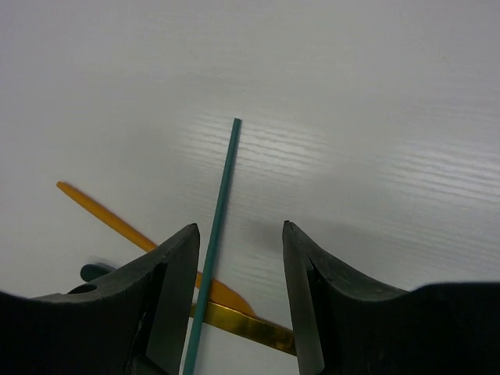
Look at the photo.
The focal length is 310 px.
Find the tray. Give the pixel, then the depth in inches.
No tray in view, so I can't say.

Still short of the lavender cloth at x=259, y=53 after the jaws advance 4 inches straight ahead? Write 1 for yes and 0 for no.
No lavender cloth in view, so I can't say.

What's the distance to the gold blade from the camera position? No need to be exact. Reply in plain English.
The gold blade appears at a camera distance of 8 inches.

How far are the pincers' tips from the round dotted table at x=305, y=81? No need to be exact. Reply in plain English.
I can't spot any round dotted table.

